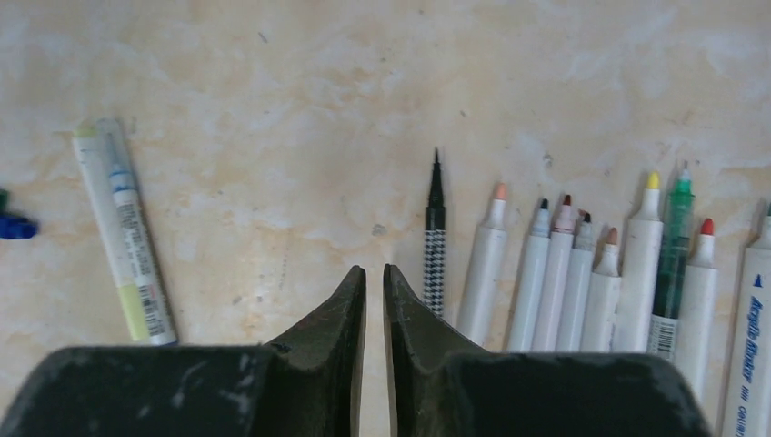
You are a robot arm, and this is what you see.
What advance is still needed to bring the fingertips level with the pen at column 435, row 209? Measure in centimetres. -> 4.3 cm.
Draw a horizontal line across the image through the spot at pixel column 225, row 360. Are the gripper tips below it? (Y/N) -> N.
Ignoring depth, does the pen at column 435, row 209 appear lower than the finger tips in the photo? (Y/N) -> N.
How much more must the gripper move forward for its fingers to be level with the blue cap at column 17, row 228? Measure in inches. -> 2.5 in.
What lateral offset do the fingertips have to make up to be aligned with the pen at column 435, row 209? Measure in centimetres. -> 2.7 cm to the right.
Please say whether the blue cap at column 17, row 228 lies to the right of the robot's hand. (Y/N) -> N.
